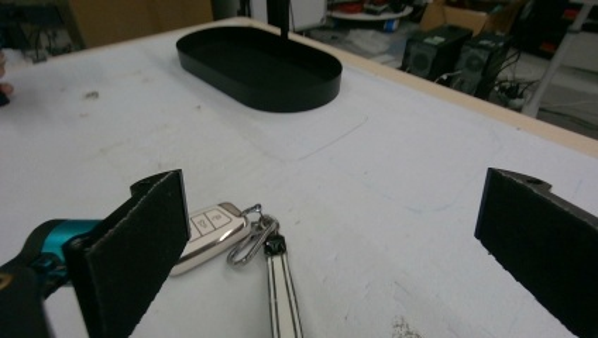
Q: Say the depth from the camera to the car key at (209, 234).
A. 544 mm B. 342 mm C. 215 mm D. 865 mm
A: C
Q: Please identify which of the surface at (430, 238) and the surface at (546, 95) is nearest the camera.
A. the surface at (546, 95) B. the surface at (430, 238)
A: B
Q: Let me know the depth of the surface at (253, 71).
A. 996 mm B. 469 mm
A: B
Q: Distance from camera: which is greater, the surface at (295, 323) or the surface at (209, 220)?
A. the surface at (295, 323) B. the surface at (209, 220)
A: B
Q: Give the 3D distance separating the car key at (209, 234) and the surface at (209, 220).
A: 13 mm
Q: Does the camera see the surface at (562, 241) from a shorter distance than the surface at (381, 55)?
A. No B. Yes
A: B
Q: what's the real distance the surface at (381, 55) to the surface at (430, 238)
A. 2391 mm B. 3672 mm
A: A
